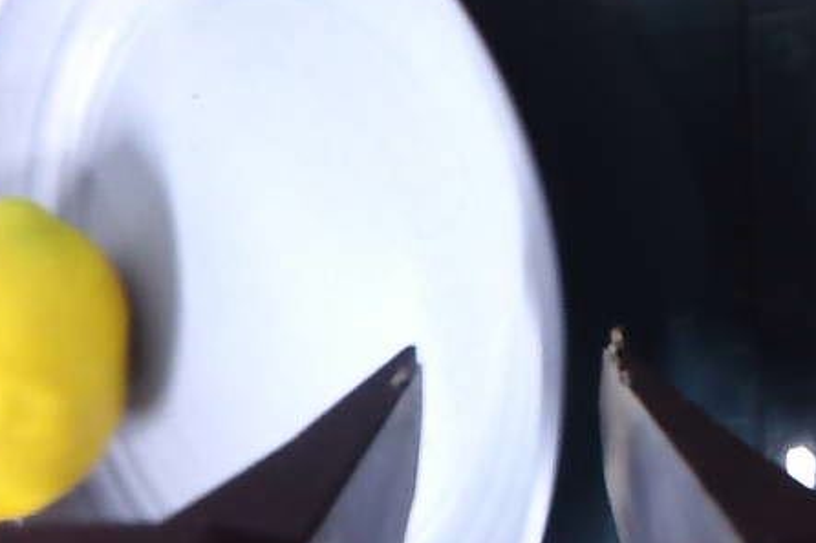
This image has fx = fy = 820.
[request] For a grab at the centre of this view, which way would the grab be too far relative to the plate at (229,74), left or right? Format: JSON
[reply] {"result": "right"}
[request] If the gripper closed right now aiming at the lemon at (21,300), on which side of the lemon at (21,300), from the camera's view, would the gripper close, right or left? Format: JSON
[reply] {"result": "right"}
